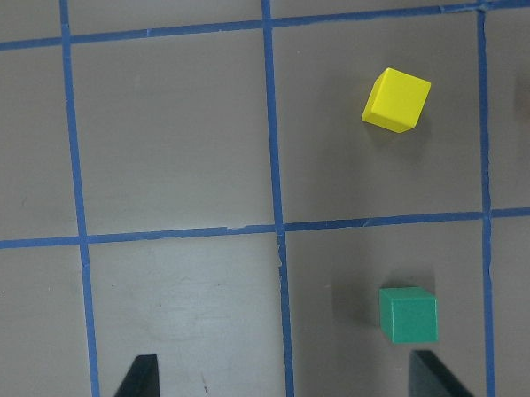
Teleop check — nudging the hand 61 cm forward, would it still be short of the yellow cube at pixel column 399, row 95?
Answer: no
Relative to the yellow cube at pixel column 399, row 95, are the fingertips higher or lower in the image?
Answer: lower
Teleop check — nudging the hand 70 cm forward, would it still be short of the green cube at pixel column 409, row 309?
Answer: no
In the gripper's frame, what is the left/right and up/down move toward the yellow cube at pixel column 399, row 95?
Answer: right 14.1 cm and up 15.0 cm
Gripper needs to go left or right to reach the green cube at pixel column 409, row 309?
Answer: right
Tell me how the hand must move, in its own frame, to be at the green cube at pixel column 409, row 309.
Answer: right 15.5 cm, down 7.5 cm and forward 27.0 cm
